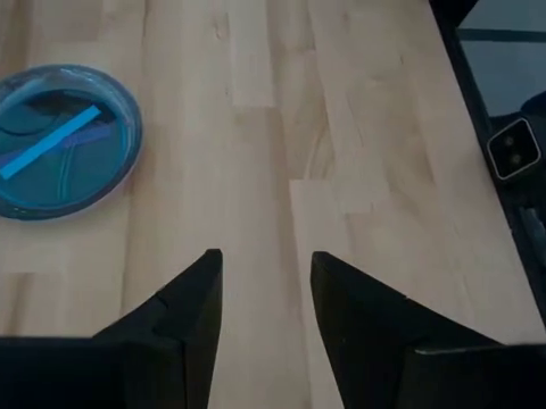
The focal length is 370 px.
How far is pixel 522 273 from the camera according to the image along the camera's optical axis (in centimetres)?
33.4

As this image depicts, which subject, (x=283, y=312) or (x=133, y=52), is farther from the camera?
(x=133, y=52)

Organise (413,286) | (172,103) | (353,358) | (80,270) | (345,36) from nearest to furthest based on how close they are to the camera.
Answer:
1. (353,358)
2. (80,270)
3. (413,286)
4. (172,103)
5. (345,36)

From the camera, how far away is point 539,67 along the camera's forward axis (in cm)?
189.9

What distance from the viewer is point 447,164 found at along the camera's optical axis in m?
0.369

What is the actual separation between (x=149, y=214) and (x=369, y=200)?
0.193m

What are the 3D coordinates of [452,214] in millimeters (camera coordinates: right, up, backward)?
(161, -9, -347)

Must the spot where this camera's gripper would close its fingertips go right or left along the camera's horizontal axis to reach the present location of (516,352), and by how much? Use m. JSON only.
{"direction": "right", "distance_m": 0.026}

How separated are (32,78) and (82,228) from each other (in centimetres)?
16.2

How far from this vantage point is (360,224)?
0.329 metres

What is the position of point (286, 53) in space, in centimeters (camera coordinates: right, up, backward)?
(1.3, 16.2, -40.0)

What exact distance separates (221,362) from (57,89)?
0.954 feet

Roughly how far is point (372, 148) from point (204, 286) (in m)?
0.314

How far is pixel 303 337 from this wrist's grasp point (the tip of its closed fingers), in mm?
191

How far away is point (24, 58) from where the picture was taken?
34.8cm

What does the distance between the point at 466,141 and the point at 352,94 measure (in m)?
0.123

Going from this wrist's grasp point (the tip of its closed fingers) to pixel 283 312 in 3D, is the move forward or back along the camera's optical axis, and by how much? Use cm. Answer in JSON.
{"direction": "forward", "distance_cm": 17.7}

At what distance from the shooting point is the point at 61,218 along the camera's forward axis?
28.7cm

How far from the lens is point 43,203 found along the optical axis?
0.947 feet

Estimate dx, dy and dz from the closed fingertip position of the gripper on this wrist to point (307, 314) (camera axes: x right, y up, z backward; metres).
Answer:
(0.026, -0.065, -0.180)

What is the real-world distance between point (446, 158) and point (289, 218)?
172 millimetres

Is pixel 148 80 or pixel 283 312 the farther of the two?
pixel 148 80

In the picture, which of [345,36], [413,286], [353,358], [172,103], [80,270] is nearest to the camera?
[353,358]

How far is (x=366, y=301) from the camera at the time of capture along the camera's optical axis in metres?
0.075

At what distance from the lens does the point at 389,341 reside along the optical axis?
6.6cm

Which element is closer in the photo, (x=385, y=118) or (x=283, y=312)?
(x=283, y=312)

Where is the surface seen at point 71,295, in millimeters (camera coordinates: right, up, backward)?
(-153, -69, -265)
